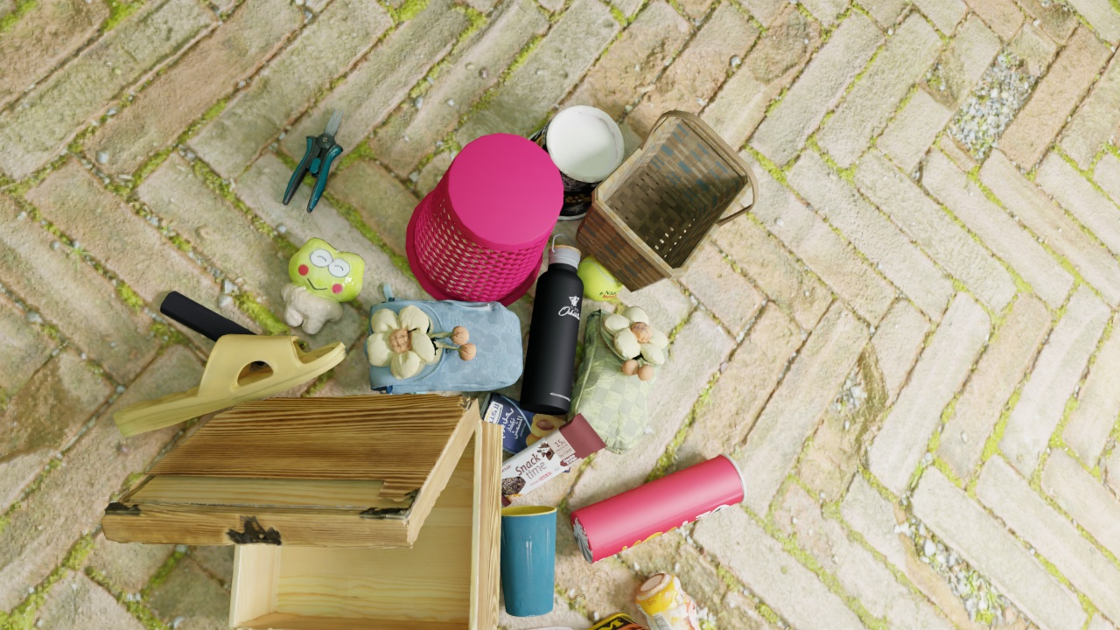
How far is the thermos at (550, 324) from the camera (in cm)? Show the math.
Edge pixels: (561, 234), (539, 413)
Physical span parallel to the image plane ≈ 22.7 cm
Span in pixels = √((561 − 539)² + (413 − 234)²) = 180 px
Focal length ≈ 800 px
Depth = focal length × physical span ÷ span in pixels = 800 × 22.7 ÷ 180 = 100.9 cm
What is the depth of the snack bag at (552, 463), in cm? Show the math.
Edge pixels: (501, 499), (602, 439)
Physical span parallel to the image plane ≈ 14.4 cm
Span in pixels = √((602 − 501)² + (499 − 439)²) = 117 px
Depth = focal length × physical span ÷ span in pixels = 800 × 14.4 ÷ 117 = 98.5 cm
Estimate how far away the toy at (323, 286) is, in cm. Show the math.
Edge pixels: (326, 241), (290, 326)
Physical span parallel to the image plane ≈ 11.4 cm
Span in pixels = √((326 − 290)² + (326 − 241)²) = 92 px
Depth = focal length × physical span ÷ span in pixels = 800 × 11.4 ÷ 92 = 99.1 cm
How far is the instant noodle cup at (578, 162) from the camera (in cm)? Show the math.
Edge pixels: (549, 121), (584, 216)
Physical span parallel to the image plane ≈ 13.4 cm
Span in pixels = √((584 − 549)² + (216 − 121)²) = 101 px
Depth = focal length × physical span ÷ span in pixels = 800 × 13.4 ÷ 101 = 106.1 cm
